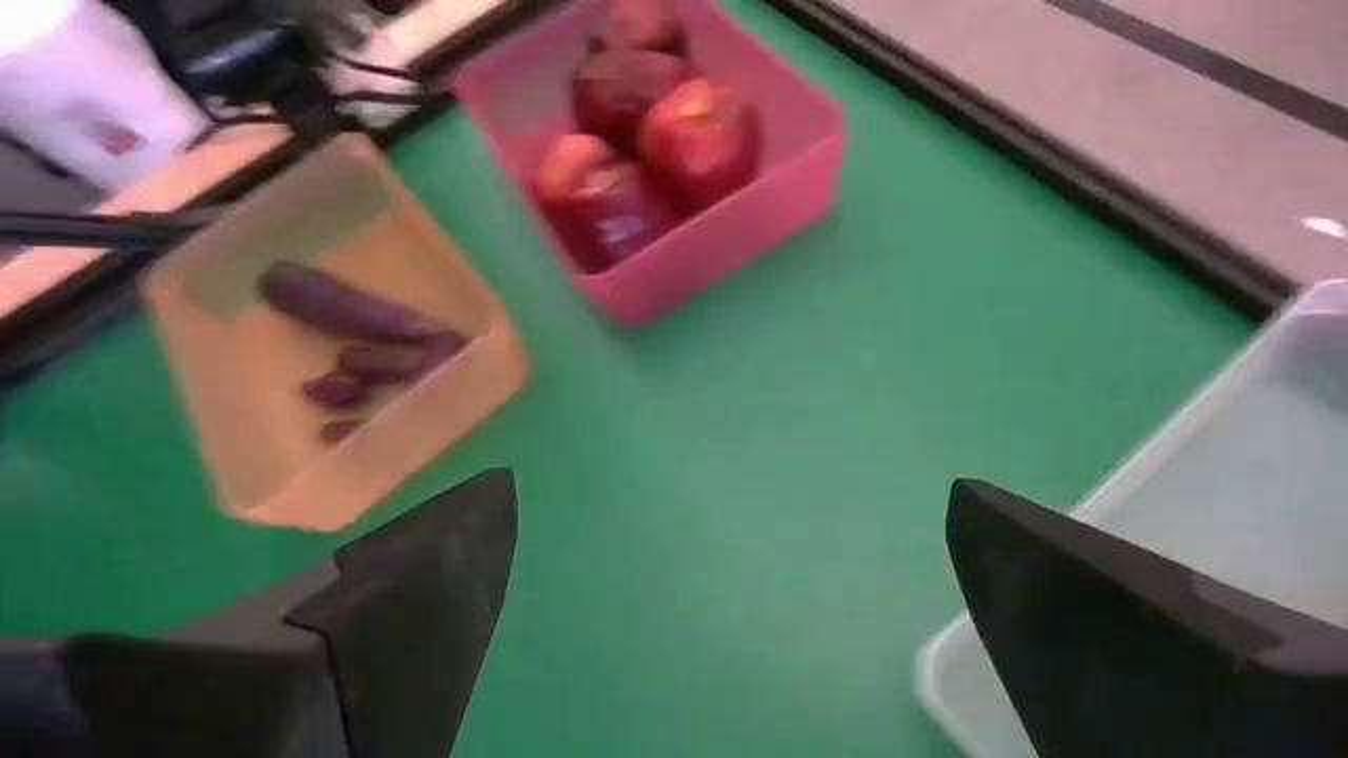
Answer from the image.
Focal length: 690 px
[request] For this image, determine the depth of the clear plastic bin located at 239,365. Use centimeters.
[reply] 49.8 centimeters
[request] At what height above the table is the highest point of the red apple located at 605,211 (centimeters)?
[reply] 8.3 centimeters
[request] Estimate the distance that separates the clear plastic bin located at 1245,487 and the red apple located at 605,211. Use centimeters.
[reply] 34.5 centimeters
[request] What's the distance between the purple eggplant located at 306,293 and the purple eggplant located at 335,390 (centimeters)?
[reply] 7.7 centimeters
